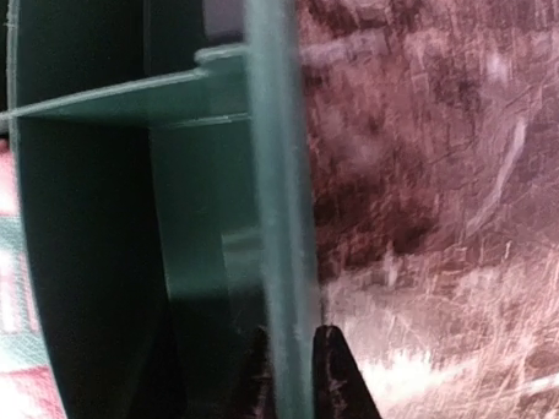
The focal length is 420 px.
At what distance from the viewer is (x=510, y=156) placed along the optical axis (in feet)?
0.408

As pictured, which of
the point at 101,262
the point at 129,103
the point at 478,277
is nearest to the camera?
the point at 129,103

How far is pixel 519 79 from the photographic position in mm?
120

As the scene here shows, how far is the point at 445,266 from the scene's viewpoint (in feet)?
0.439

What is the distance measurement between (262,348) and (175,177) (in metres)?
0.084

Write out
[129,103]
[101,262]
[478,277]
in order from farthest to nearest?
[478,277]
[101,262]
[129,103]

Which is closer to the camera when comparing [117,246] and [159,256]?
[117,246]

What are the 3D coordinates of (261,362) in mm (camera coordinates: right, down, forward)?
(-3, 25, 65)

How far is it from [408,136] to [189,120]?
0.232 ft

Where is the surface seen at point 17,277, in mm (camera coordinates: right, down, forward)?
(-70, 19, 97)

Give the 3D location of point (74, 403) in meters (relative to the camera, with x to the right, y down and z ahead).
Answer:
(-0.052, 0.049, 0.090)

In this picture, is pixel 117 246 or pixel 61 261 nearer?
pixel 61 261

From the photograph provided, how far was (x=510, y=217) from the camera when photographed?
127 mm

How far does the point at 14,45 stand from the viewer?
77mm

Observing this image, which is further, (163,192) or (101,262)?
(163,192)

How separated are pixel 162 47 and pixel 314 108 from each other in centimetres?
5.7

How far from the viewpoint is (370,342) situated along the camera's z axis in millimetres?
142

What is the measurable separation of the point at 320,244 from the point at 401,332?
43mm

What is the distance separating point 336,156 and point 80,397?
0.105m

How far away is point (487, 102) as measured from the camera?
12.4cm

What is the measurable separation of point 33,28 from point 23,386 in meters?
0.097

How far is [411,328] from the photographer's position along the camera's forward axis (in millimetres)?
139

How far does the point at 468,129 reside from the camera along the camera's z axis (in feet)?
0.414
